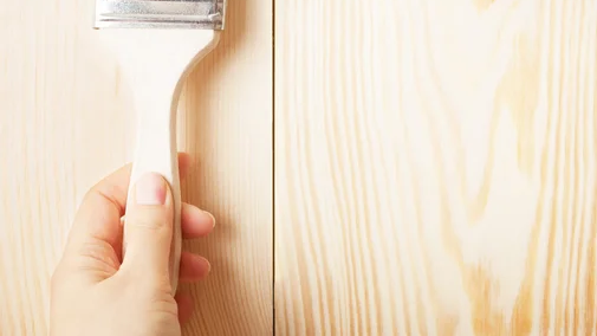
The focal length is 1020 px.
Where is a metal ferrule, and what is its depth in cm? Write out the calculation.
Location: (160, 4)
Edge pixels: (96, 4), (226, 4)
Size in the image = 226 - 96 = 130 px
Real size ≈ 6.3 cm
Distance from the camera = focal length · real size / size in the image = 1020 · 6.3 / 130 = 49.4 cm
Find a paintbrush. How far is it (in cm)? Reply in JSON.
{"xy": [159, 6], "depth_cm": 49.7}
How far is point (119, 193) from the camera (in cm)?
51.5
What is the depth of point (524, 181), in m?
0.54
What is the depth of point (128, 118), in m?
0.53
